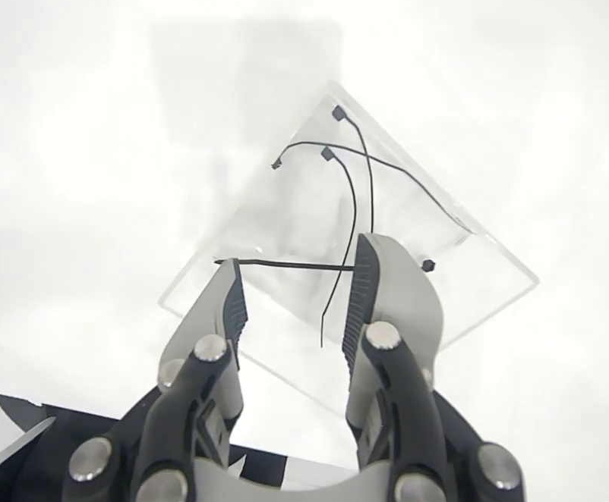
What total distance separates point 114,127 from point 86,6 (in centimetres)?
3.9

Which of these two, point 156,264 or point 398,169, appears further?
point 156,264

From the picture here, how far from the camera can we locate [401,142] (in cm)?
13.5

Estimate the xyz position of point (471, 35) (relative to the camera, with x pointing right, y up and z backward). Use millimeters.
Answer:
(56, 73, -119)

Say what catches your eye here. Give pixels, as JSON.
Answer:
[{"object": "clear square tray", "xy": [494, 280]}, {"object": "curved zip tie", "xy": [354, 204]}]

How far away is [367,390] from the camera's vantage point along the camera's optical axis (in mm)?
82

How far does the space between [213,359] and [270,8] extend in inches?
4.52

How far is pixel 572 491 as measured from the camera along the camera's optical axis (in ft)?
0.775

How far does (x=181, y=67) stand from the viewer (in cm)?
12.5

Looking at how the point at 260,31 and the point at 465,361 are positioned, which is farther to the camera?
the point at 465,361

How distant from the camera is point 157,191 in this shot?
0.482 feet

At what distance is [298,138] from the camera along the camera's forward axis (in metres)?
0.136

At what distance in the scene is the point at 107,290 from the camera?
171 millimetres

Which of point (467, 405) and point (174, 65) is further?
point (467, 405)

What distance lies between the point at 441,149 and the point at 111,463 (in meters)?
0.143

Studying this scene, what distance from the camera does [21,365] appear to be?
197mm

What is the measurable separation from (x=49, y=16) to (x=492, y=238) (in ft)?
0.631

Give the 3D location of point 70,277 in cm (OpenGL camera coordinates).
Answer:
(-12.0, -1.4, -16.9)
